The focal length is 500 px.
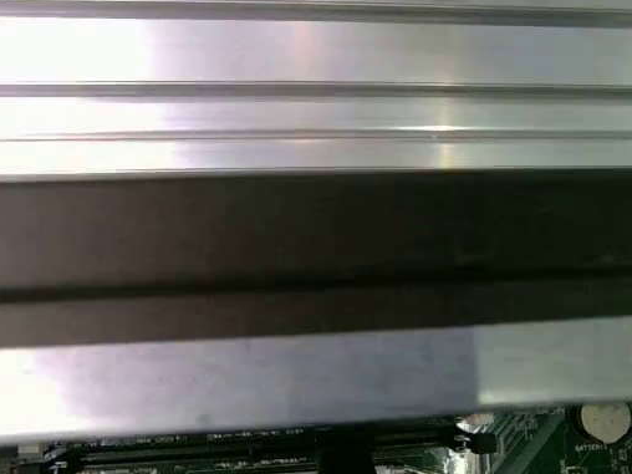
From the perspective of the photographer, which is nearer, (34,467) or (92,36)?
(34,467)

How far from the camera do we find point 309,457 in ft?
0.57

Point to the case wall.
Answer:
(315, 256)

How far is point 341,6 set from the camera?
232 mm

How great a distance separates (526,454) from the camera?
0.18 meters

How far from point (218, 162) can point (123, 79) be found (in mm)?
56

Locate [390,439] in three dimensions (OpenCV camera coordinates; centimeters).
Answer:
(2.7, 7.3, 17.5)

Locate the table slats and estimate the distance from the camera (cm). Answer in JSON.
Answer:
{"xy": [315, 81], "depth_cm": 22.5}

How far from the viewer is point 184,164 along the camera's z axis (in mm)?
210

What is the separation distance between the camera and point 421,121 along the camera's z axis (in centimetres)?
22.6

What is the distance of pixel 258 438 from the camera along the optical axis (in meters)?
0.17

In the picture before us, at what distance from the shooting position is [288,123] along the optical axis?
22.0cm

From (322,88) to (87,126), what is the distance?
103mm

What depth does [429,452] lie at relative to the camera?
0.18m

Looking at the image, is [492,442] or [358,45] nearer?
[492,442]

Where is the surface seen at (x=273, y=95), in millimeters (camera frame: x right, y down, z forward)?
(-19, -63, 222)

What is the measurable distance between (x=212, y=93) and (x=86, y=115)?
5.4 cm

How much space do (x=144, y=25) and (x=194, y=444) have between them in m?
0.18

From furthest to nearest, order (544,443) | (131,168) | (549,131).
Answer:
1. (549,131)
2. (131,168)
3. (544,443)
